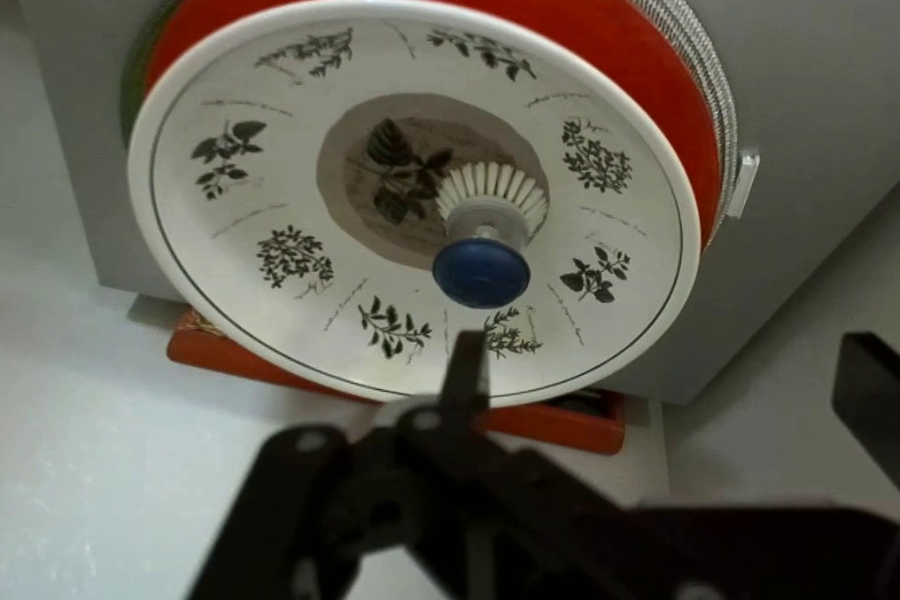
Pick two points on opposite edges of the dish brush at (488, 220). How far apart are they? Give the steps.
Physical size ≈ 9.0 cm
Endpoints: (471, 306), (500, 165)
Size in the image = √((500 - 471)² + (306 - 165)²) = 144 px
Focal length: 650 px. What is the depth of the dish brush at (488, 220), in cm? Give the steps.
Depth = focal length · physical size / size in the image = 650 · 9.0 / 144 = 40.6 cm
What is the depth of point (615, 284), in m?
0.45
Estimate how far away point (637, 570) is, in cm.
7.3
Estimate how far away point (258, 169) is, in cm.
40.5
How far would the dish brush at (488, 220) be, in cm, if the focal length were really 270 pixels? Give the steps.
Depth = focal length · physical size / size in the image = 270 · 9.0 / 144 = 16.9 cm
